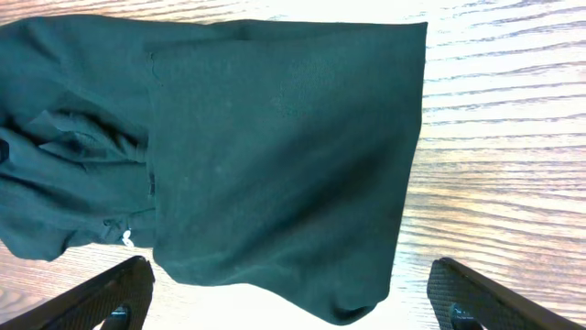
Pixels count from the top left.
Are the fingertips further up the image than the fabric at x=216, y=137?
no
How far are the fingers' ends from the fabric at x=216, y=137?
5.9 inches
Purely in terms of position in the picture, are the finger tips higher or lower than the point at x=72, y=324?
higher
